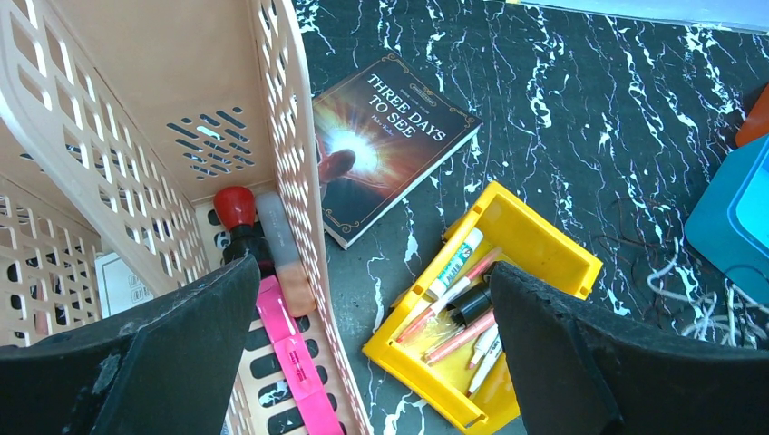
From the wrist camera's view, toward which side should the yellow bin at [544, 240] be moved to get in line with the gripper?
Left.
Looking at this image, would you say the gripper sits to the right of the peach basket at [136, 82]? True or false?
True.
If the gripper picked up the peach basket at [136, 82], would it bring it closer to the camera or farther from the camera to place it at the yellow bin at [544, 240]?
Farther.
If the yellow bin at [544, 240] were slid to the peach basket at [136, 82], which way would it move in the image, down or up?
Up.
